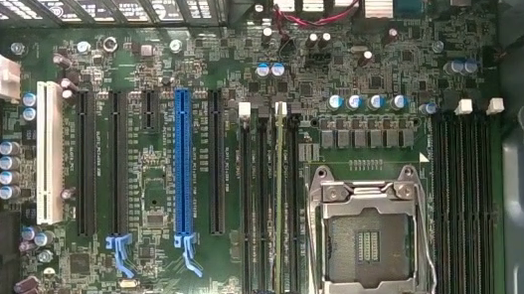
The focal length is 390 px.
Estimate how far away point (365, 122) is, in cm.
25.3
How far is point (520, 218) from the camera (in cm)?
24.6
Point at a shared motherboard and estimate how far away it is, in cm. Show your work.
Position in the image: (197, 169)
Opposite edges: (6, 204), (500, 190)
Size in the image = √((500 − 6)² + (204 − 190)²) = 494 px
Physical size ≈ 31.7 cm
Depth = focal length × physical size ÷ size in the image = 390 × 31.7 ÷ 494 = 25.0 cm
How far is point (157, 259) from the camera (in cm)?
24.7
